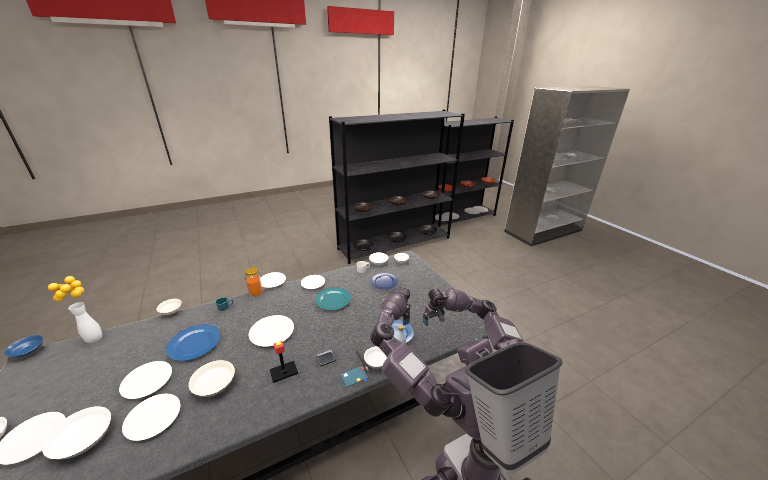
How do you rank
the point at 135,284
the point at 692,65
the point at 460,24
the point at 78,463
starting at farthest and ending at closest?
the point at 460,24
the point at 692,65
the point at 135,284
the point at 78,463

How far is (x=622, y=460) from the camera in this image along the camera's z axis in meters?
2.330

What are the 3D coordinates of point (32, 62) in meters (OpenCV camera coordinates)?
(-4.758, -2.403, 4.471)

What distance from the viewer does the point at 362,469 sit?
2256 millimetres

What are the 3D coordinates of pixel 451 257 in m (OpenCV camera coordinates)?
(0.958, 0.248, 4.690)

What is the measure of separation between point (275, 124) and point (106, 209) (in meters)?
3.181

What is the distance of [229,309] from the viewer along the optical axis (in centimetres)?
250.3

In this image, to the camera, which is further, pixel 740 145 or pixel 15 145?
pixel 15 145

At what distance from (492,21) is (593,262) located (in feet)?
18.376

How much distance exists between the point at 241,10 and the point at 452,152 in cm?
396.6

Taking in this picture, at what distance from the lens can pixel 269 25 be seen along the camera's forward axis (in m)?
5.363

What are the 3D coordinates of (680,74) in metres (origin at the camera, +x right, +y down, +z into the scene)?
(4.062, -2.267, 4.526)

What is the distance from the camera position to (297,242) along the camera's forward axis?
5010mm

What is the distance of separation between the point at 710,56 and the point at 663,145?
1151mm

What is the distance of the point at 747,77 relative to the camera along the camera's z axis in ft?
13.067

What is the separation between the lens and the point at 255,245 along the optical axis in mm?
4913

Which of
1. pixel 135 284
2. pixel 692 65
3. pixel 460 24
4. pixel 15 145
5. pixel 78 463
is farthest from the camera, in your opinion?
pixel 460 24

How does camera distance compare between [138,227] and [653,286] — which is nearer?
[653,286]

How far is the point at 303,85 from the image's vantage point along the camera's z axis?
6.133 m

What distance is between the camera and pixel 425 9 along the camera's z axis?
654.9 cm

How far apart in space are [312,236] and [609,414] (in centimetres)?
413.8

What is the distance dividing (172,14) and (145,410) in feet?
17.923

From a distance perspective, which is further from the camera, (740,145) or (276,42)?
(276,42)
